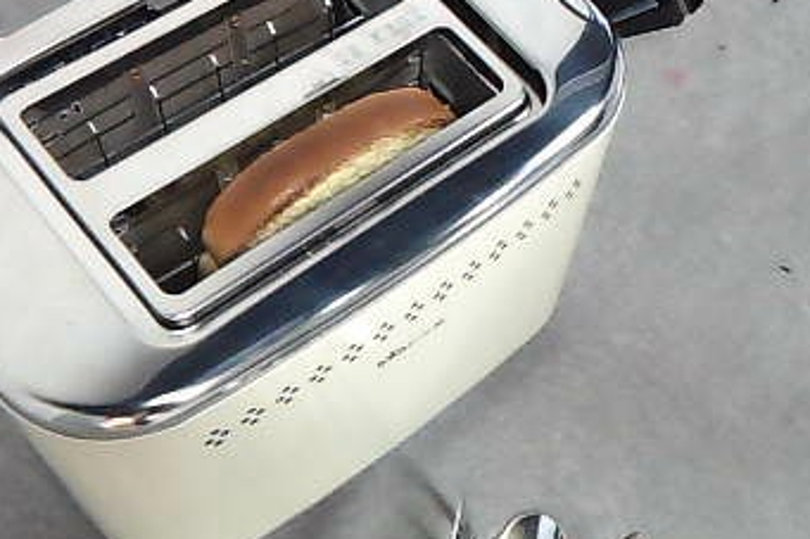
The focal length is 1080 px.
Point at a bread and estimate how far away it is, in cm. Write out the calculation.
Location: (376, 127)
Edge pixels: (202, 235), (430, 93)
Size in the image = √((430 − 202)² + (235 − 93)²) = 269 px
Real size ≈ 9.5 cm
Distance = focal length × real size ÷ size in the image = 1080 × 9.5 ÷ 269 = 38.1 cm
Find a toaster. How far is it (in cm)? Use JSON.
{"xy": [43, 184], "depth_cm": 34.3}
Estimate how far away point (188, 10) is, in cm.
38.6
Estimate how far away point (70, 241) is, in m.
0.33
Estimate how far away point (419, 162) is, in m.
0.36
